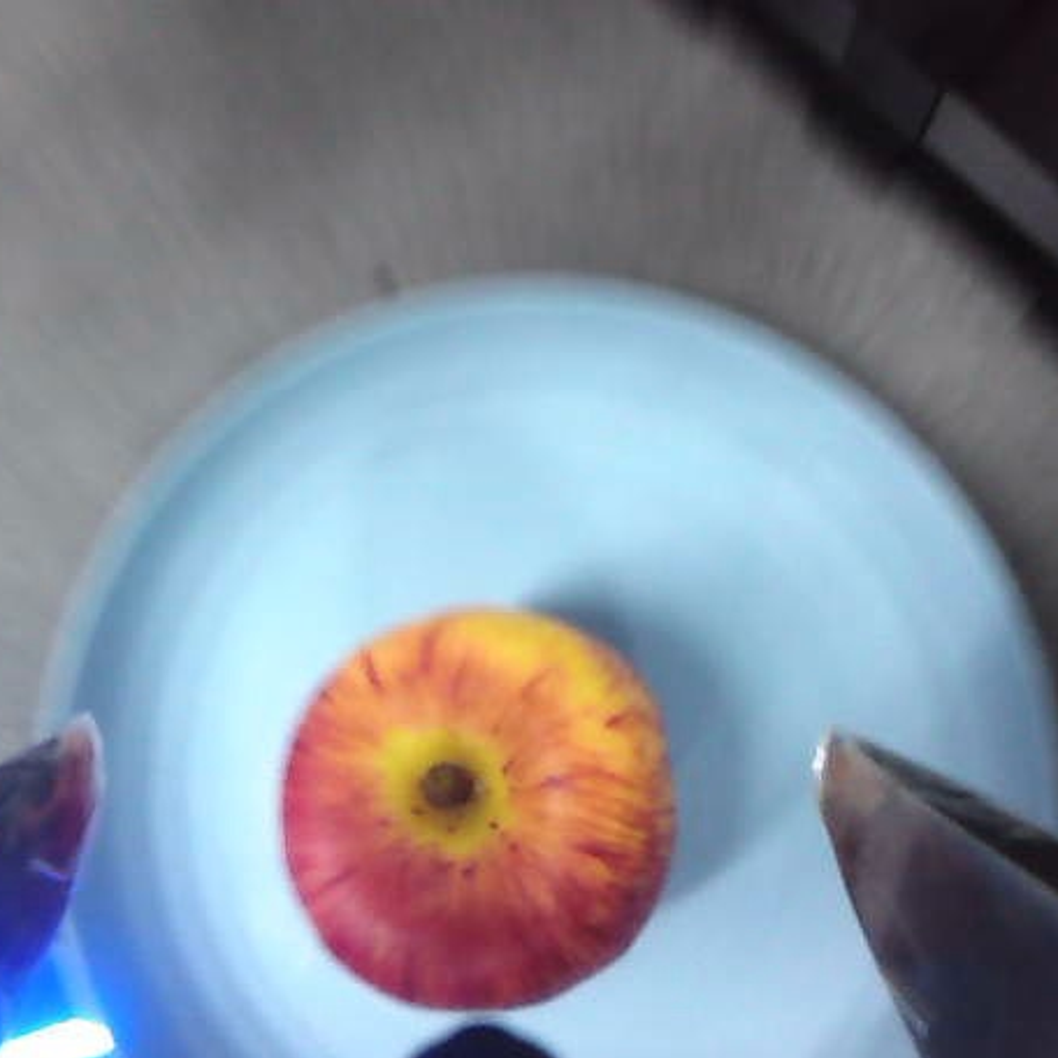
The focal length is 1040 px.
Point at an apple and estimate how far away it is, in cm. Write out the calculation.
Position in the image: (481, 794)
Edges: (479, 611), (479, 1008)
Apparent span = 1008 - 611 = 397 px
Real span ≈ 6.1 cm
Depth = focal length × real span / apparent span = 1040 × 6.1 / 397 = 16.0 cm
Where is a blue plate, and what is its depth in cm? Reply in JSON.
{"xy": [616, 458], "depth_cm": 22.7}
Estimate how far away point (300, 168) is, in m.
0.253
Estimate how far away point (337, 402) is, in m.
0.226
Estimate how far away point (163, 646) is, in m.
0.229
